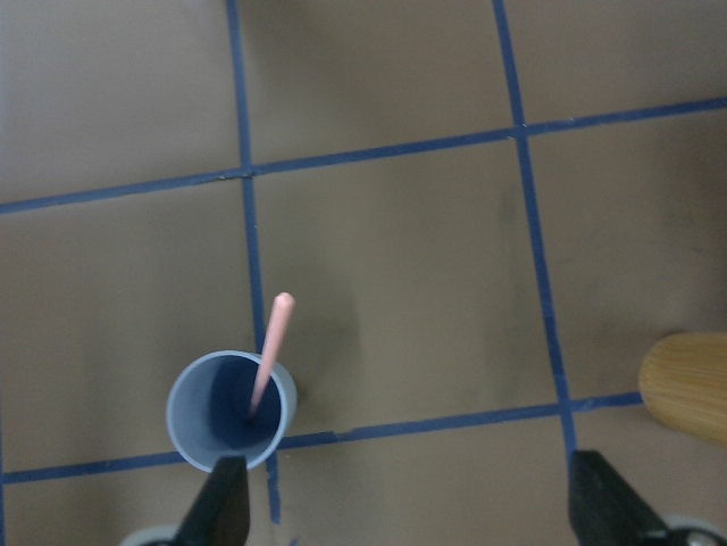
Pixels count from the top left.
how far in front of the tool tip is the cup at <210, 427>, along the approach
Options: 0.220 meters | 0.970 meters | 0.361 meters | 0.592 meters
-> 0.220 meters
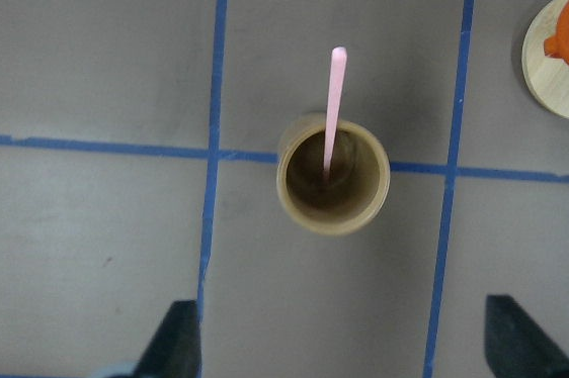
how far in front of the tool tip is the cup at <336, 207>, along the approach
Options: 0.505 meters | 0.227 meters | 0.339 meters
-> 0.227 meters
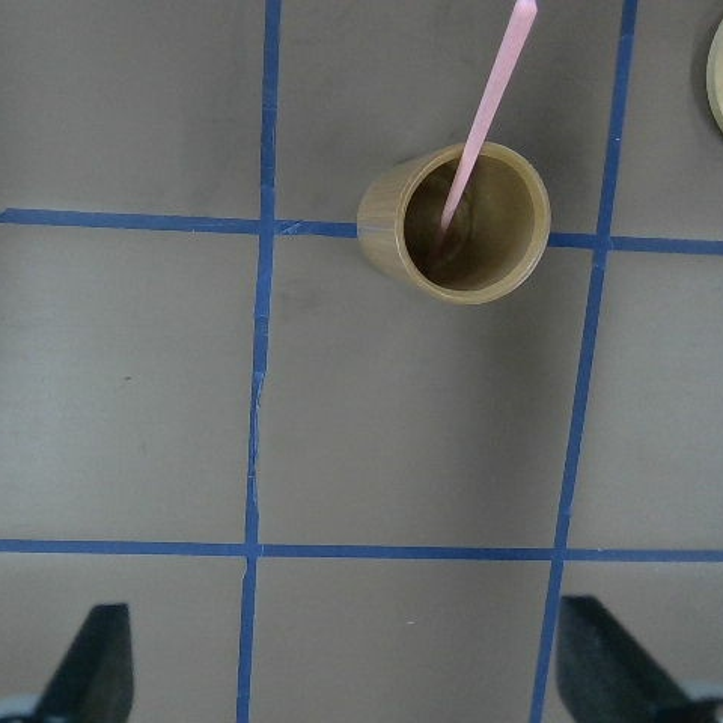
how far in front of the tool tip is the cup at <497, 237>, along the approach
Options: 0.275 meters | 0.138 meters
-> 0.275 meters
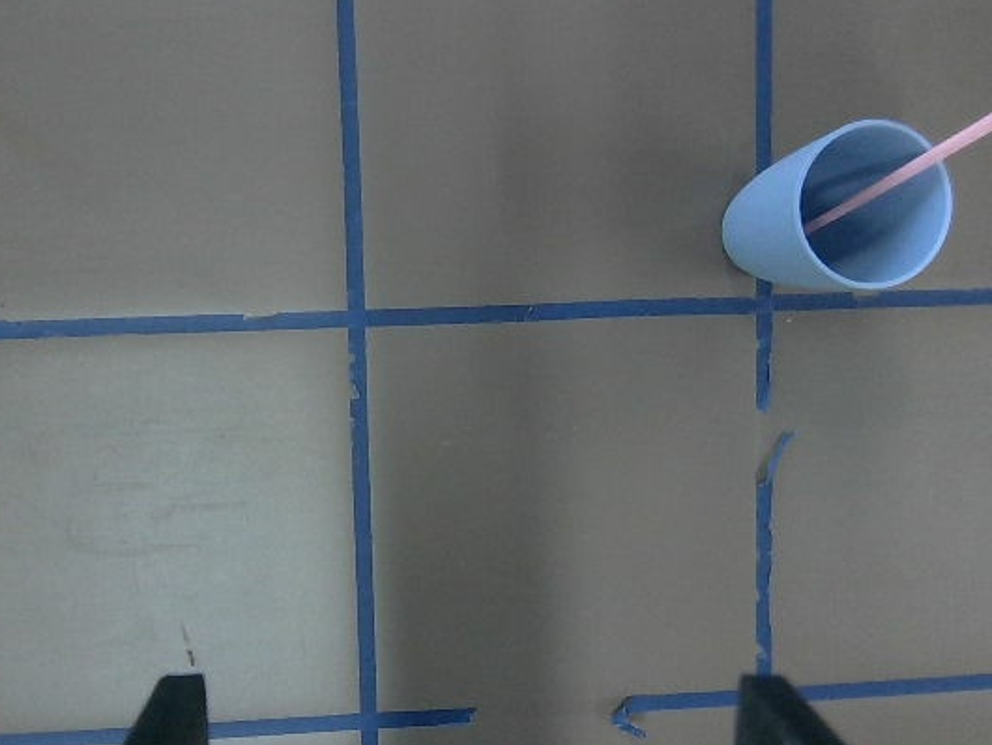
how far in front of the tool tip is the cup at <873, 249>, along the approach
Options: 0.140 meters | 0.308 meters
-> 0.308 meters
